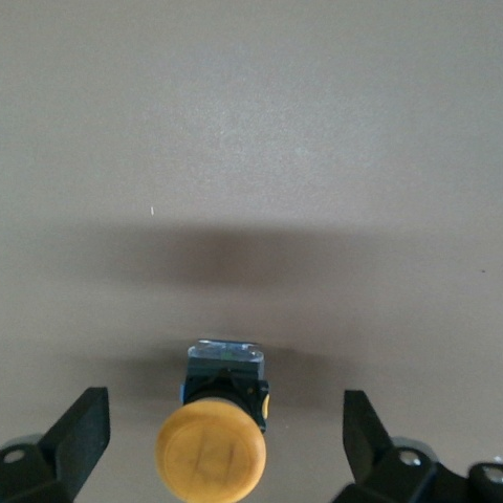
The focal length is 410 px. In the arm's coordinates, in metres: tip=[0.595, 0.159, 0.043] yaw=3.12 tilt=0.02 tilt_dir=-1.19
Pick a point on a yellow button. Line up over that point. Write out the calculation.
Yellow button: at (212, 452)
Spot straight below the gripper: (230, 400)
Error right in the image ≈ -0.004 m
Error up in the image ≈ -0.002 m
Image right, in the arm's axes = (cos(yaw), sin(yaw)) = (cos(3.12), sin(3.12)) = (-1.000, 0.022)
Image up, in the arm's axes = (-sin(yaw), cos(yaw)) = (-0.022, -1.000)
Move = error right · image right + error up · image up = -0.004 · (-1.000, 0.022) + (-0.002) · (-0.022, -1.000) = (0.004, 0.002) m
Target = tip + move = (0.595, 0.159) + (0.004, 0.002) = (0.599, 0.161) m
Length of the move = √(0.004² + 0.002²) = 0.004 m
Lined up before moving (within 0.02 m)? 0.004 < 0.02, so yes
